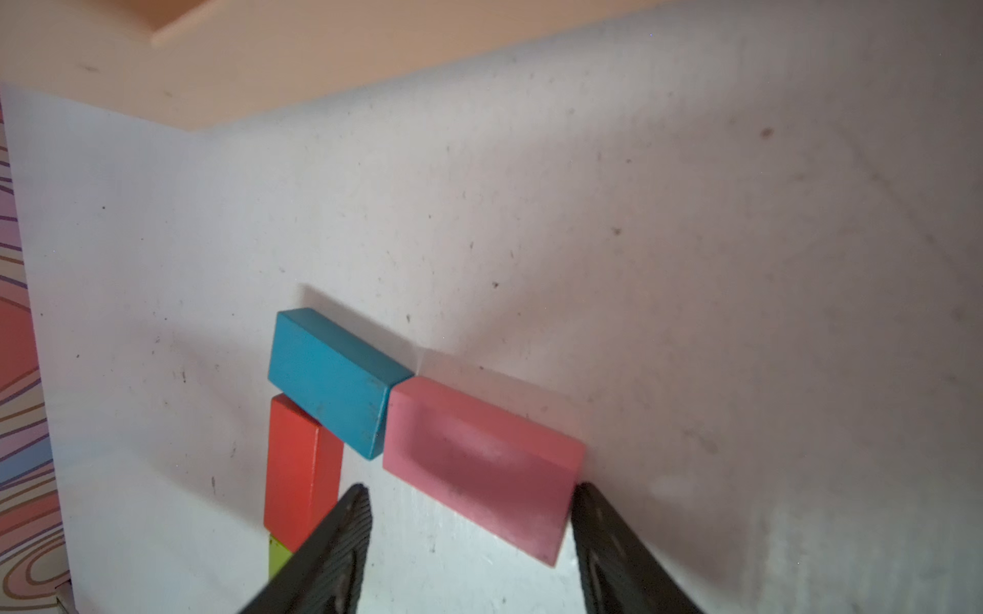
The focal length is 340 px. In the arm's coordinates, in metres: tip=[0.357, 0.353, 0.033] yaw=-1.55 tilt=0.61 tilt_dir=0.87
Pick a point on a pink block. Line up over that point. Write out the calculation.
Pink block: pixel (478, 458)
Going straight down, the gripper lands at: (488, 490)
Offset right in the picture ≈ -0.004 m
Offset up in the picture ≈ 0.008 m
Picture right, in the arm's axes = (cos(yaw), sin(yaw)) = (cos(-1.55), sin(-1.55)) = (0.021, -1.000)
Picture up, in the arm's axes = (-sin(yaw), cos(yaw)) = (1.000, 0.021)
Move = offset right × picture right + offset up × picture up = -0.004 × (0.021, -1.000) + 0.008 × (1.000, 0.021) = (0.008, 0.004) m
New position = tip + move = (0.357, 0.353) + (0.008, 0.004) = (0.365, 0.357) m
Length of the move = √(0.008² + 0.004²) = 0.009 m
Lined up before the move (within 0.02 m)? 0.009 < 0.02, so yes
